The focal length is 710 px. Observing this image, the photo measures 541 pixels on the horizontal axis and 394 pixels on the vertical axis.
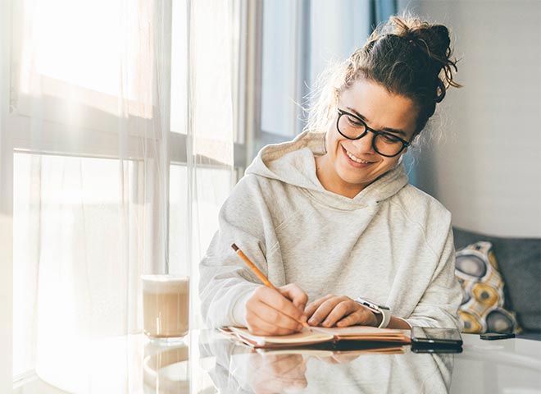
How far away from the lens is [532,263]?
3.22 metres

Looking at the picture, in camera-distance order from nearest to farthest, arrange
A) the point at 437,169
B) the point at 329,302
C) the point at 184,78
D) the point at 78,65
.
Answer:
the point at 329,302, the point at 78,65, the point at 184,78, the point at 437,169

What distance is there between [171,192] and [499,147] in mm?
2251

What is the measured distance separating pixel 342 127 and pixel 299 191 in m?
0.21

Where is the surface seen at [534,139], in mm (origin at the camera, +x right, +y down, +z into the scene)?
(1337, -289, 3623)

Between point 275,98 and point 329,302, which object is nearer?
point 329,302

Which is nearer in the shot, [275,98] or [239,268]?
[239,268]

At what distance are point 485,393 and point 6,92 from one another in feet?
3.01

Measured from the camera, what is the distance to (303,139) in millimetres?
1738

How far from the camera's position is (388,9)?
3.61 metres

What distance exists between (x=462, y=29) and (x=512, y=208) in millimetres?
971

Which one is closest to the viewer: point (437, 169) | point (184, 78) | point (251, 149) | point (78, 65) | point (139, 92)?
point (78, 65)

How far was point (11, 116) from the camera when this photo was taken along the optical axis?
1.26m

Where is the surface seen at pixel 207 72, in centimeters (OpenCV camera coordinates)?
(-19, -39, 222)

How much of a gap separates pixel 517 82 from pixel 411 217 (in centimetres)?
233

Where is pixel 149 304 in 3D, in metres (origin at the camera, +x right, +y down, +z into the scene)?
(-0.18, 0.16, 1.06)

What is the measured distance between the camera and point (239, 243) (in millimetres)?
1414

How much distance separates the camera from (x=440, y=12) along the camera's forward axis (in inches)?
148

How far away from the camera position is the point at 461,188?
3715mm

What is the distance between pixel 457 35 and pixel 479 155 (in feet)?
2.11

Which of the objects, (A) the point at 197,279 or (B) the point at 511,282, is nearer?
(A) the point at 197,279

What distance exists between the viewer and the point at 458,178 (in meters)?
3.72

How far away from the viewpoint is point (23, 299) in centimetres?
126
